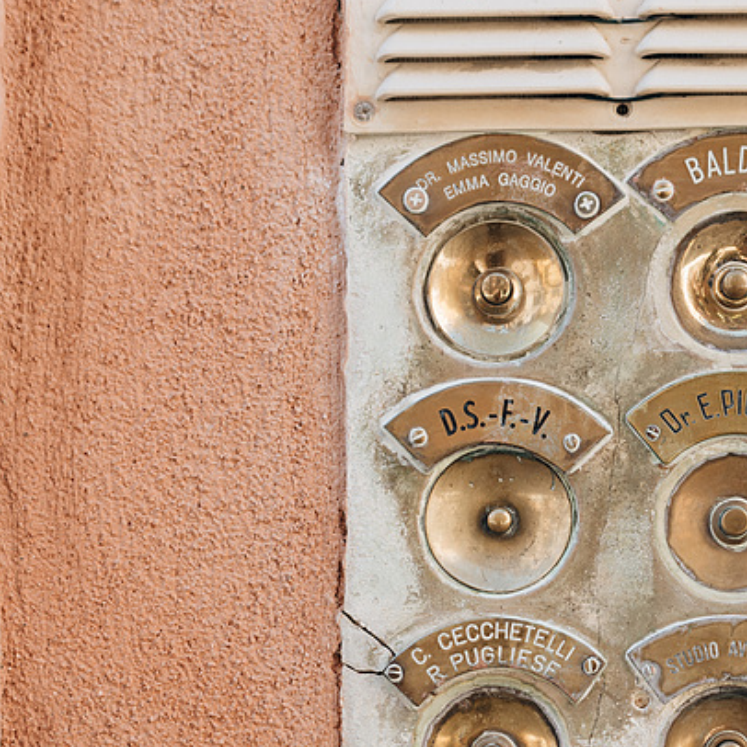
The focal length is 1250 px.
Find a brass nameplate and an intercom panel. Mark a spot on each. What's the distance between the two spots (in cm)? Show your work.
Brass nameplate: pixel (501, 181), depth ≈ 42.4 cm
Intercom panel: pixel (622, 453), depth ≈ 42.8 cm
Gap across the image ≈ 10.2 cm
Depth gap = 42.8 − 42.4 = 0.4 cm
Straight-line distance = √(gap across the image² + depth gap²) = √(10.2² + 0.4²) = 10.2 cm
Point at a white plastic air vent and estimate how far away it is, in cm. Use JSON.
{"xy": [626, 37], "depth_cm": 41.9}
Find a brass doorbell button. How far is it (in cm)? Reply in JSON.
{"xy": [497, 519], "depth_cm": 43.4}
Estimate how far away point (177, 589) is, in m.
0.429
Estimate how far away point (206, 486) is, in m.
0.428
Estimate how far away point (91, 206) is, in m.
0.429
